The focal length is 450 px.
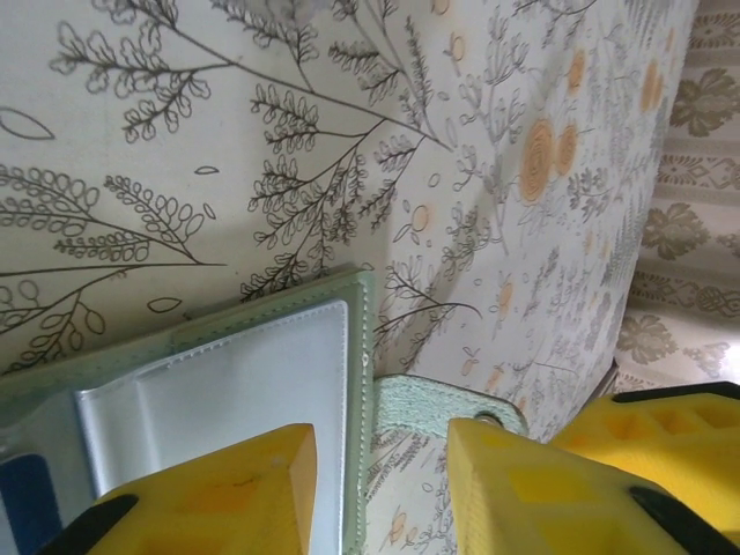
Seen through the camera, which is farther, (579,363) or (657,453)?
(579,363)

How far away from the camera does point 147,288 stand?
0.277ft

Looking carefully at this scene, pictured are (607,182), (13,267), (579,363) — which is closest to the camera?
(13,267)

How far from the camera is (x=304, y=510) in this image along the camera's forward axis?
8.3 cm

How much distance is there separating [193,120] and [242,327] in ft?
0.139

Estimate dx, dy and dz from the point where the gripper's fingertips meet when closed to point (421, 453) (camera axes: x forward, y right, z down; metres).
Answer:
(0.101, 0.019, 0.042)

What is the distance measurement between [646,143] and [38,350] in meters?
0.458

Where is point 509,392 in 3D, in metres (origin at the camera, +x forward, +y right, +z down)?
(0.267, 0.080, 0.068)

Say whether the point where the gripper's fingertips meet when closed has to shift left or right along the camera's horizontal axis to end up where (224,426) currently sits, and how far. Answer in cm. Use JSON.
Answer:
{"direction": "left", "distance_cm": 3.4}

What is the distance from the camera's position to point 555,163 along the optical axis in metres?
0.234

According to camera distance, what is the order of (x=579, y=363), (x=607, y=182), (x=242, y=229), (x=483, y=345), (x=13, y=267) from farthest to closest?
(x=579, y=363) > (x=607, y=182) > (x=483, y=345) > (x=242, y=229) > (x=13, y=267)

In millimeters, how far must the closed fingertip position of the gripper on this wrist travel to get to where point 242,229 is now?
54

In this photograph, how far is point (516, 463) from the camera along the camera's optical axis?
7.2cm

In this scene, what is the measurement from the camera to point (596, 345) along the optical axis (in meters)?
0.442

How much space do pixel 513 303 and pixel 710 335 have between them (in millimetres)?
422

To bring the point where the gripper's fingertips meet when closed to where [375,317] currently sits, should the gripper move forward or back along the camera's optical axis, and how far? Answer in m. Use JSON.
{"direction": "forward", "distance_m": 0.044}

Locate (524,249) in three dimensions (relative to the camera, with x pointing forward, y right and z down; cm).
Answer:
(22.9, 7.6, -1.5)

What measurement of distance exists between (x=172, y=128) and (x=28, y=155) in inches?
0.90

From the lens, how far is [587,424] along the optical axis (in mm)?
117

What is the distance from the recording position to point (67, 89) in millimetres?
67

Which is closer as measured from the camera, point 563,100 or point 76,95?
point 76,95

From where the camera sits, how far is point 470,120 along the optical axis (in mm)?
158

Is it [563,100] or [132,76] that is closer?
[132,76]

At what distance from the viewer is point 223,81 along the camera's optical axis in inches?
3.38

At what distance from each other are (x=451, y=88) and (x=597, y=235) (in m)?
0.243

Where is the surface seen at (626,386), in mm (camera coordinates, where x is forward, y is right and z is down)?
(583, 329, 142)
